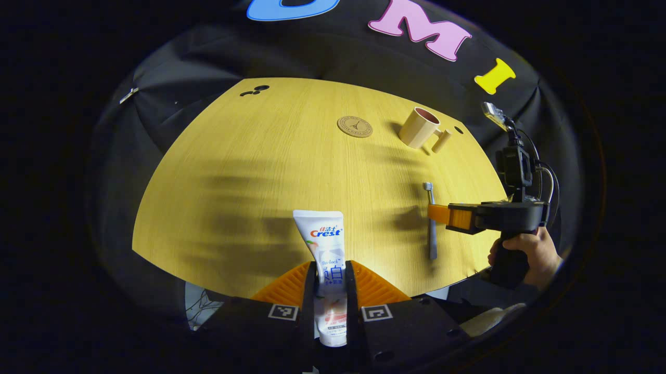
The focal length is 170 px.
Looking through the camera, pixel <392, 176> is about 33 centimeters away.
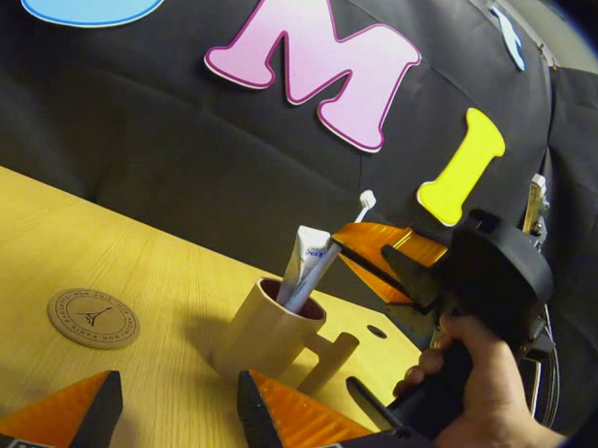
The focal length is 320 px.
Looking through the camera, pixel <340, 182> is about 59 centimeters away.
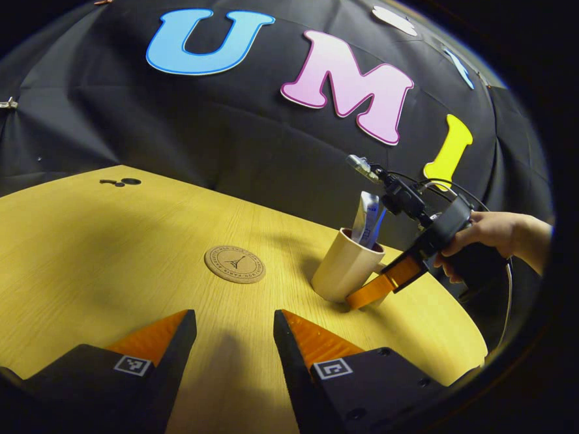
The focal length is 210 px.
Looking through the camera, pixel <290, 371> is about 8 centimeters away.
